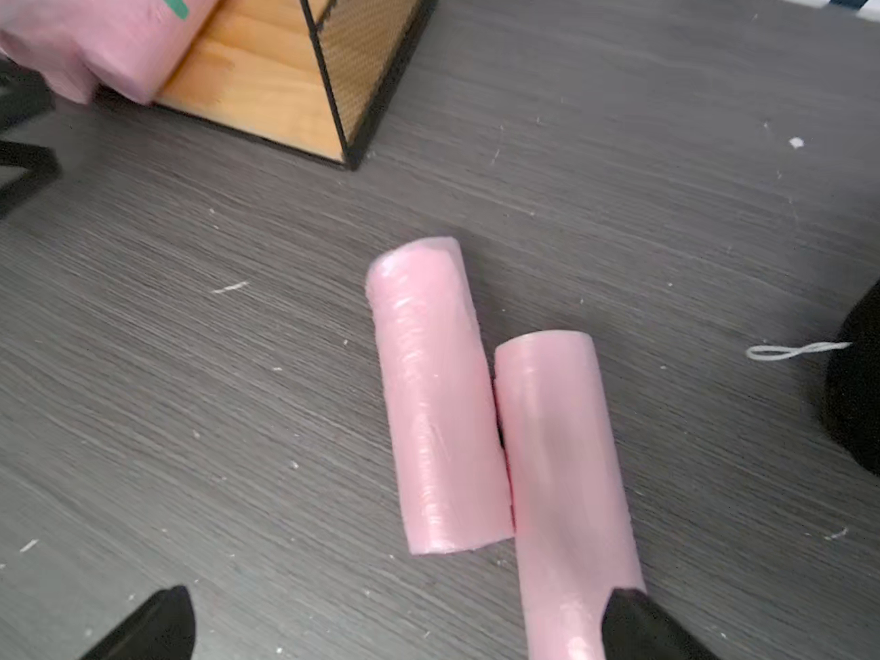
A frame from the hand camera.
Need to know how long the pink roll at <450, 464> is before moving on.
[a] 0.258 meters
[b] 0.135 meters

b

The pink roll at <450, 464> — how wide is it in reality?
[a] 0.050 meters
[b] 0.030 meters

a

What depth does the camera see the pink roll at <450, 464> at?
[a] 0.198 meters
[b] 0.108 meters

a

